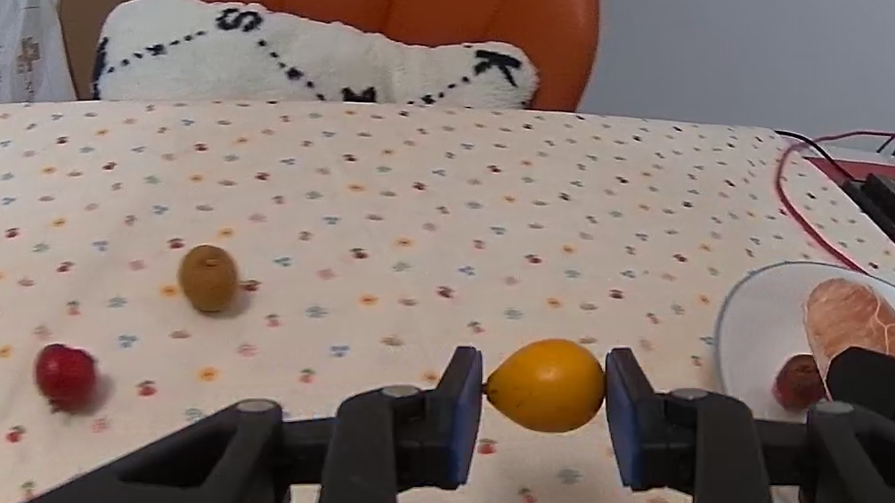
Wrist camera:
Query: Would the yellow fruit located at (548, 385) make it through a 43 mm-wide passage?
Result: yes
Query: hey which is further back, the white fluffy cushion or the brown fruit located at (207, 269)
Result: the white fluffy cushion
